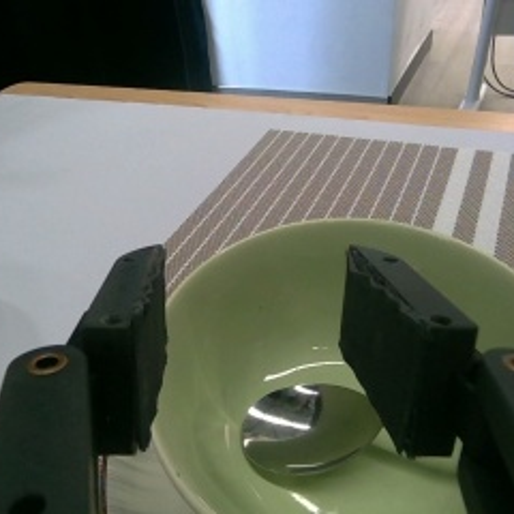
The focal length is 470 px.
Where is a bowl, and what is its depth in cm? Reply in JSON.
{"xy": [255, 305], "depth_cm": 18.4}
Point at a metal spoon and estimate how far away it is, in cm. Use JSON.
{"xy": [309, 425], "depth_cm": 16.5}
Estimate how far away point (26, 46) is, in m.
1.426
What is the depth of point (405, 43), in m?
1.786
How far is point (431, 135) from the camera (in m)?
0.359
